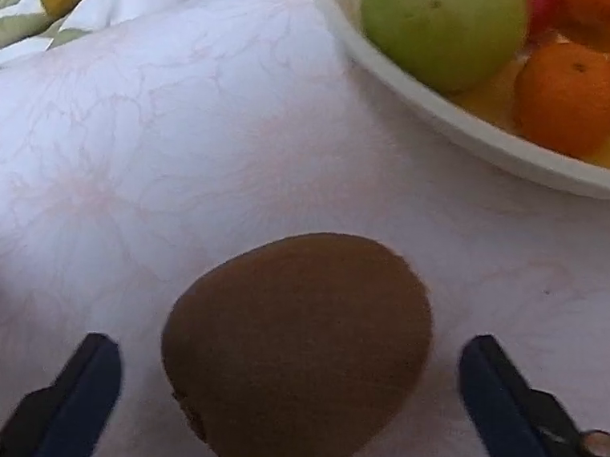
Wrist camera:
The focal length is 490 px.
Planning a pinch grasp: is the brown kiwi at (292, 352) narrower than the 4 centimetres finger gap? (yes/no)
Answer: No
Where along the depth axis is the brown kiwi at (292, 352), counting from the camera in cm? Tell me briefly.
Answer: Estimated at 9.4 centimetres.
